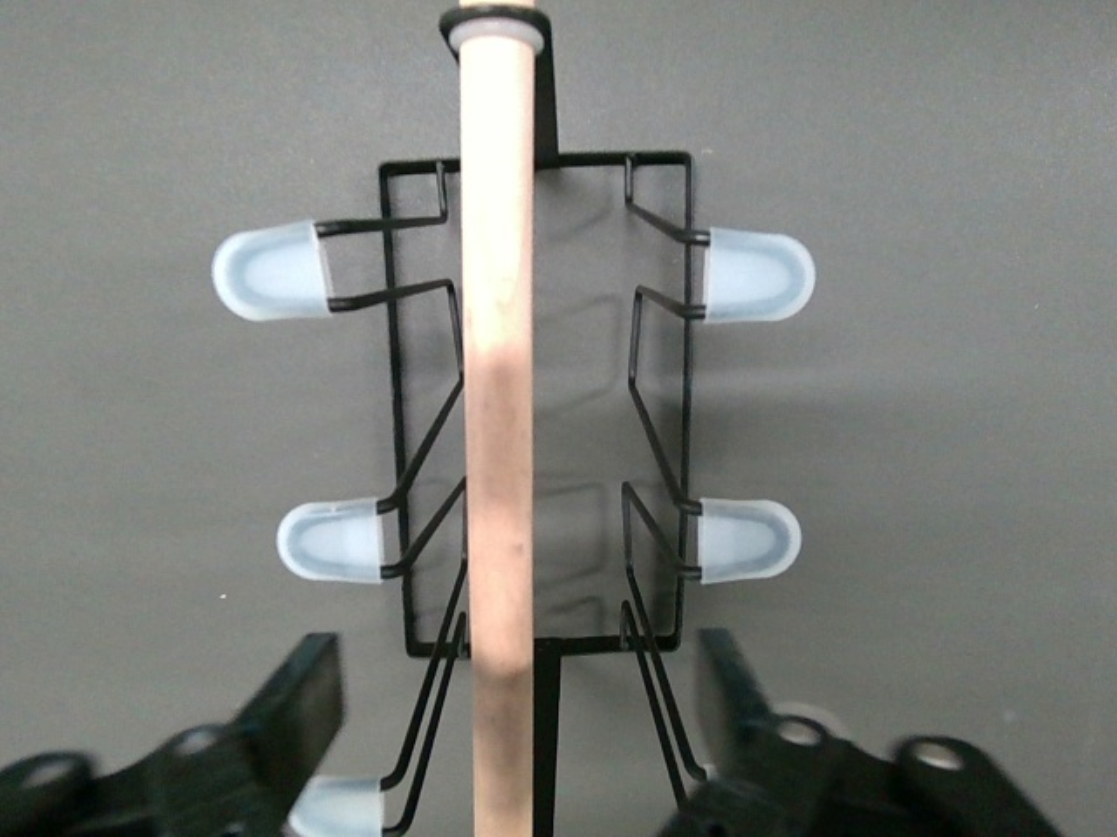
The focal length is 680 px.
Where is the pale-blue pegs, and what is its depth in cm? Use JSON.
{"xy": [267, 276], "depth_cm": 14.3}
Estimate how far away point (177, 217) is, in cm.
29.1
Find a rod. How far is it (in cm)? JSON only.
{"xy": [501, 384], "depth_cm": 13.0}
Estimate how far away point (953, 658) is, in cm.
33.2
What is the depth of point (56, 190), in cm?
28.9
